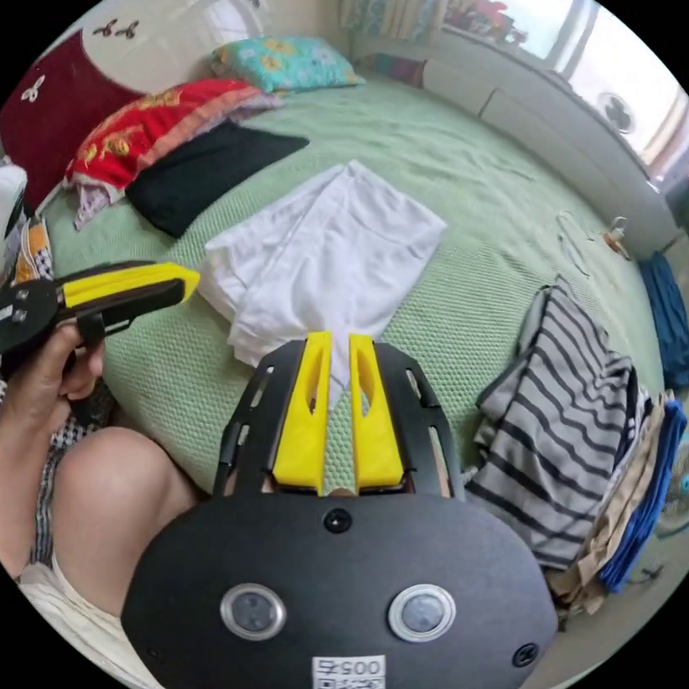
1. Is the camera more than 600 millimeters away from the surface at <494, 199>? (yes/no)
no
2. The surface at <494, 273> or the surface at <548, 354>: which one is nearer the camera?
the surface at <548, 354>
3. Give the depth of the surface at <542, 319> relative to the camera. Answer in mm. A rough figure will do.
around 245 millimeters
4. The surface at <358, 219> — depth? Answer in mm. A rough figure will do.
around 276 millimeters
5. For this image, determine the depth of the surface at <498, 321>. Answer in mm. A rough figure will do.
around 280 millimeters
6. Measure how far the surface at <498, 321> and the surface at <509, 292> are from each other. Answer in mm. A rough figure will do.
around 63 millimeters
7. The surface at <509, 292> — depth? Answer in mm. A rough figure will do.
around 298 millimeters
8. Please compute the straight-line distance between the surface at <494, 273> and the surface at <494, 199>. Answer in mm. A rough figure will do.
around 241 millimeters
